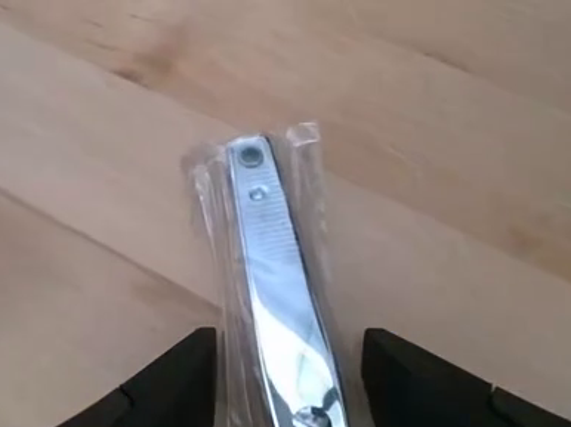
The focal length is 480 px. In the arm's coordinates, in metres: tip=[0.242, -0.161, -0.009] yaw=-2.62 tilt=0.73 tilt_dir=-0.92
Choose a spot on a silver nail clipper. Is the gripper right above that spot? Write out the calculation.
Silver nail clipper: at (296, 359)
Spot straight below the gripper: (294, 354)
Offset right in the image ≈ 0.000 m
Offset up in the image ≈ -0.001 m
Image right, in the arm's axes = (cos(yaw), sin(yaw)) = (cos(-2.62), sin(-2.62)) = (-0.867, -0.498)
Image up, in the arm's axes = (-sin(yaw), cos(yaw)) = (0.498, -0.867)
Move = offset right × image right + offset up × image up = 0.000 × (-0.867, -0.498) + (-0.001) × (0.498, -0.867) = (0.000, 0.001) m
Target = tip + move = (0.242, -0.161) + (0.000, 0.001) = (0.242, -0.160) m
Length of the move = √(0.000² + 0.001²) = 0.001 m
Lined up (within 0.02 m)? 0.001 < 0.02, so yes
